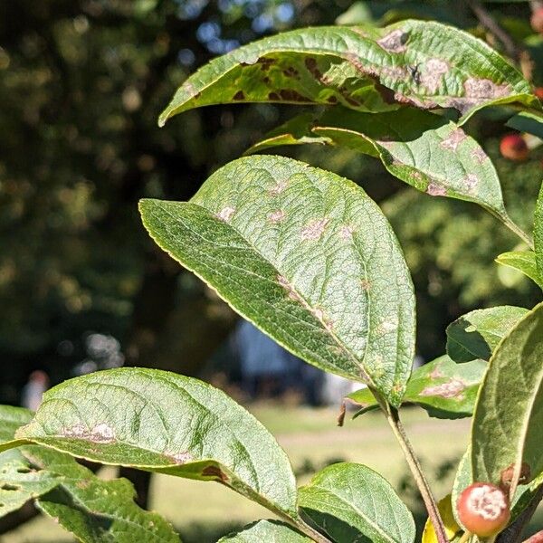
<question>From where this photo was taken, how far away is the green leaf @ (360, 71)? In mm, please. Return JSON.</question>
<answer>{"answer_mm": 289}</answer>
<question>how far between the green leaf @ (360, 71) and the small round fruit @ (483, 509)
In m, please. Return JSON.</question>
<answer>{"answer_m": 0.105}</answer>
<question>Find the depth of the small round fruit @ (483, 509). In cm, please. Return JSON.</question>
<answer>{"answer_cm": 21.8}</answer>
